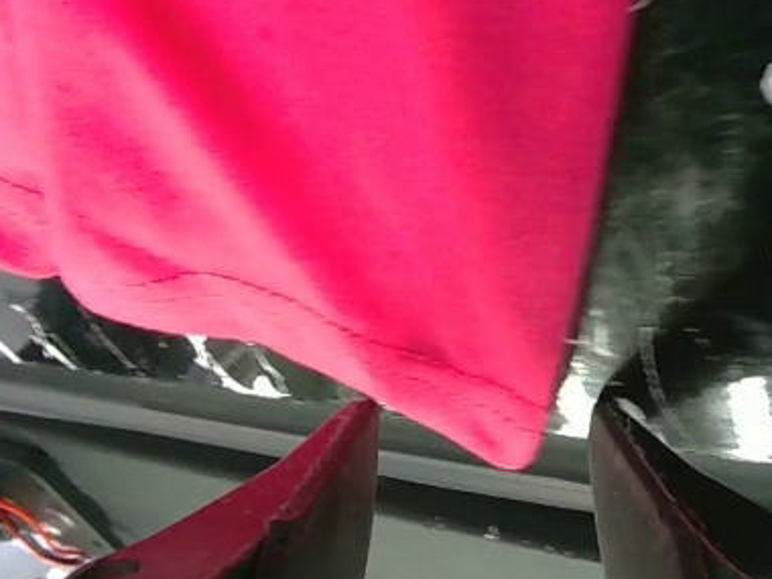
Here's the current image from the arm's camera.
The side-to-side move that centers the gripper on the pink cloth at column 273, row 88 is 3 cm to the left.
